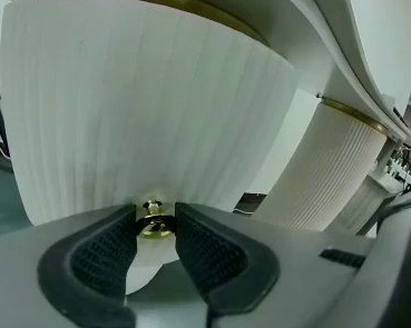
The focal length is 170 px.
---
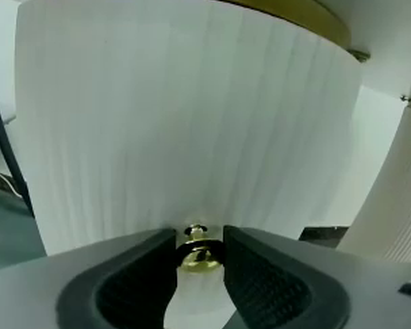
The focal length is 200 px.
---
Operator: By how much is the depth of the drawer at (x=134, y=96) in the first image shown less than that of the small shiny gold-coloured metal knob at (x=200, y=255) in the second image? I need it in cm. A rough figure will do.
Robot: 3 centimetres
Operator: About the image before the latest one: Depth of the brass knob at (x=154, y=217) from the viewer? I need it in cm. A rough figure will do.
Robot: 10 centimetres
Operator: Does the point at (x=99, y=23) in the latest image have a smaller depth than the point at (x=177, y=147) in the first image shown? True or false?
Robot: true
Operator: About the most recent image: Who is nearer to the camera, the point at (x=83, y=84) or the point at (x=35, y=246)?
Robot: the point at (x=83, y=84)
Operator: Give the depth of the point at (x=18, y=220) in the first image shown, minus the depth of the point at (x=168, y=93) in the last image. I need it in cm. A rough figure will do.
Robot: 35 centimetres
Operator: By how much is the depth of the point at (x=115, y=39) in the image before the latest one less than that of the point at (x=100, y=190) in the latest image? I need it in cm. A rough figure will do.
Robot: 5 centimetres
